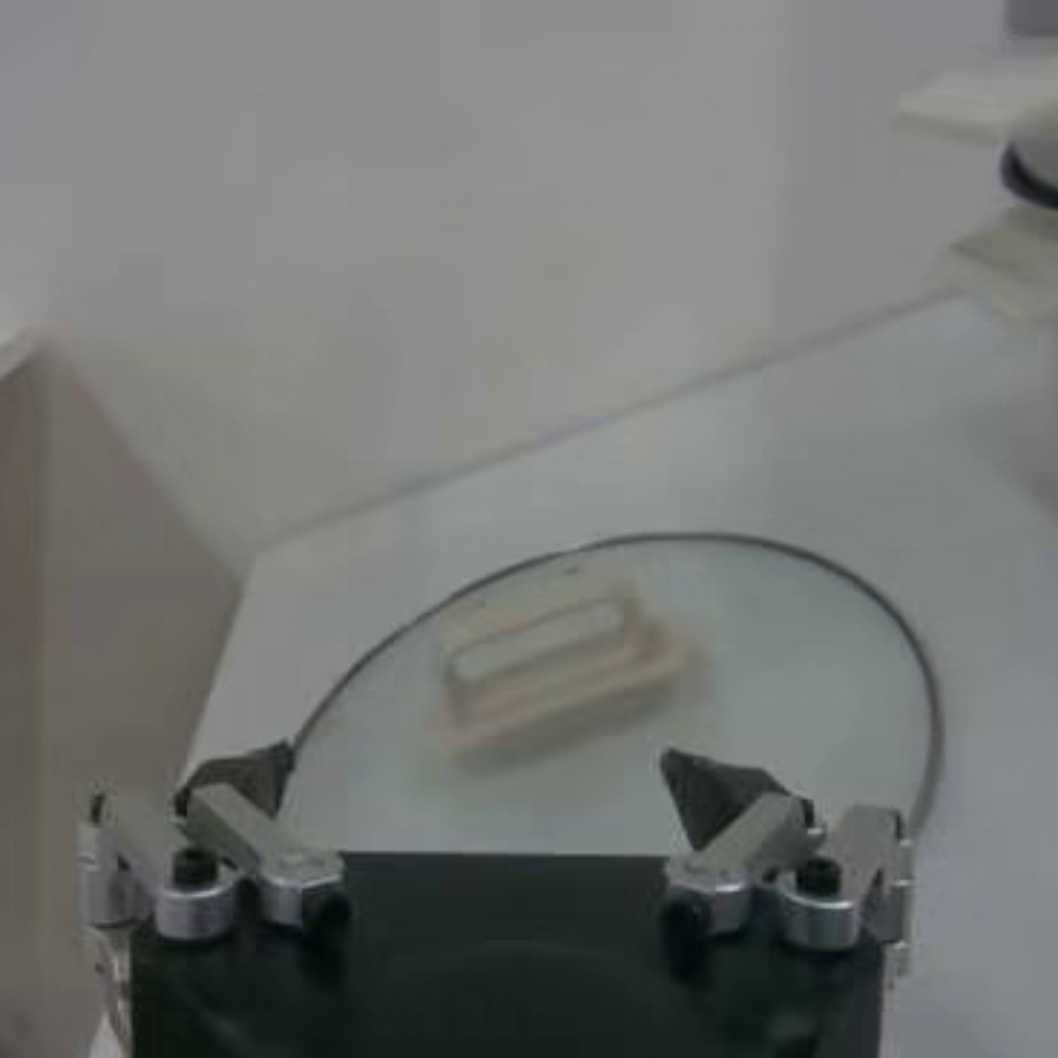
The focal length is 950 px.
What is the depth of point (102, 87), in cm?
56.8
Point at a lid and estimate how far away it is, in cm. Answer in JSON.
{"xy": [633, 648], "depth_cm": 38.0}
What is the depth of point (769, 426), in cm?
56.1
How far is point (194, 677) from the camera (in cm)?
76.3
